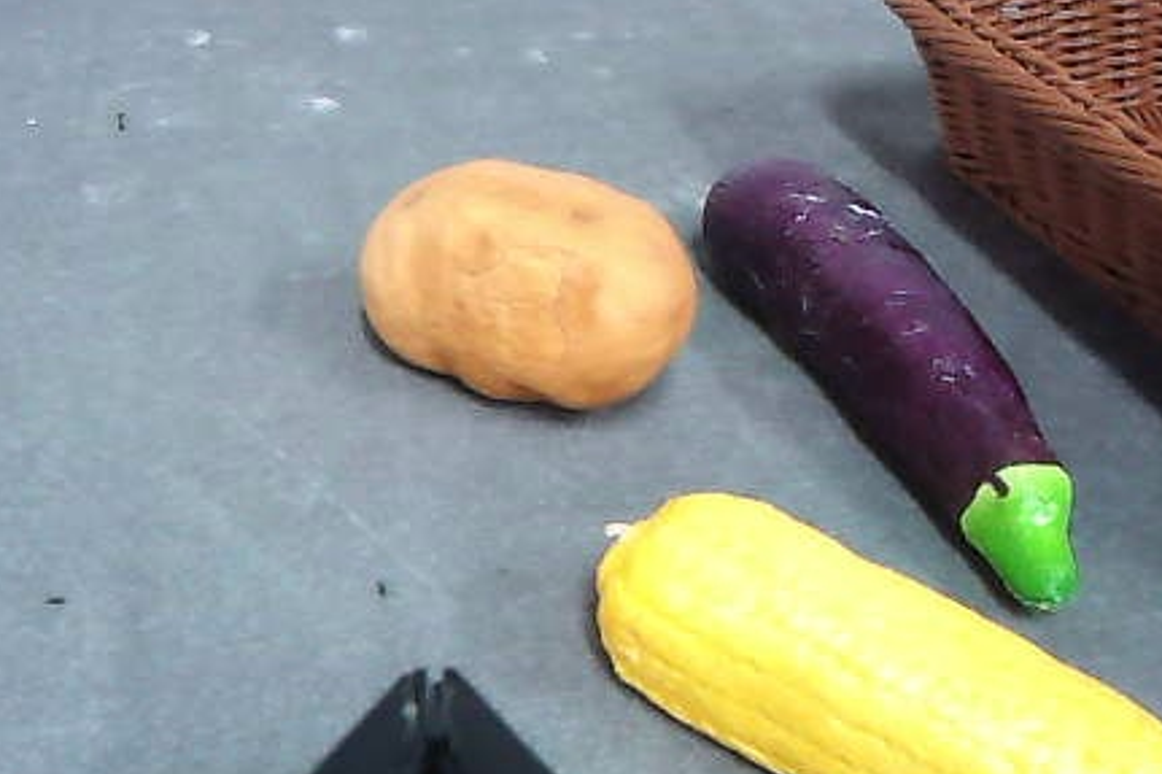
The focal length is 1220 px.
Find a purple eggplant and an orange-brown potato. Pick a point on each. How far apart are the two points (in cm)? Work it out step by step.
Purple eggplant: pixel (888, 360), depth ≈ 31.3 cm
Orange-brown potato: pixel (529, 284), depth ≈ 30.0 cm
Difference across the image ≈ 9.4 cm
Depth difference = 31.3 − 30.0 = 1.3 cm
Straight-line distance = √(difference across the image² + depth difference²) = √(9.4² + 1.3²) = 9.5 cm
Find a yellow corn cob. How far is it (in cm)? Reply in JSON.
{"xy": [936, 718], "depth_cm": 21.0}
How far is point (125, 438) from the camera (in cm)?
32.0
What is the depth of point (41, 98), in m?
0.48
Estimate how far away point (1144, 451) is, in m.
0.33
